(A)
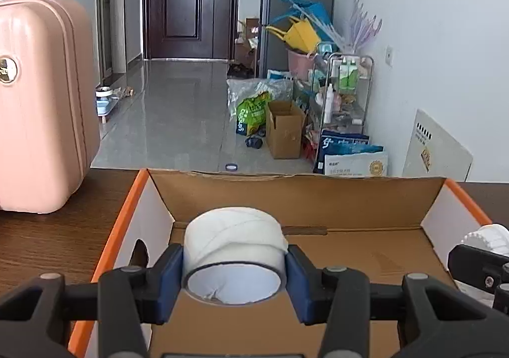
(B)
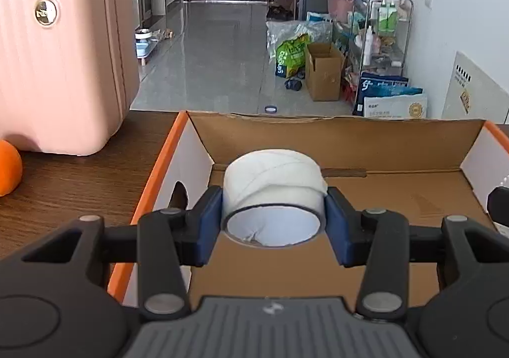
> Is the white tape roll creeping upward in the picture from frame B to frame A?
no
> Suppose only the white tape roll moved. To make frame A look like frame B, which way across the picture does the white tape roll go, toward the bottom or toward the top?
toward the top
